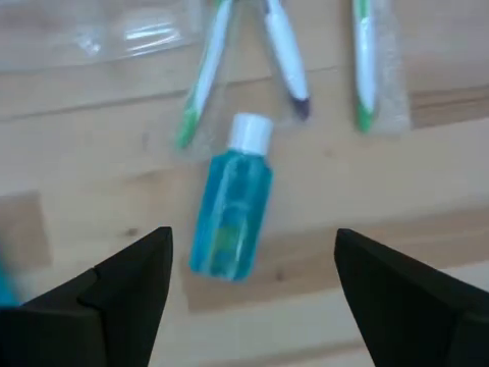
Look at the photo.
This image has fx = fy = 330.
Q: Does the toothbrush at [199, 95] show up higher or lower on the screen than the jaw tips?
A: higher
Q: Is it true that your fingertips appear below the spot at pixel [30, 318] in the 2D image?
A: no
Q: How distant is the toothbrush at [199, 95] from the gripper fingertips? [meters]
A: 0.104
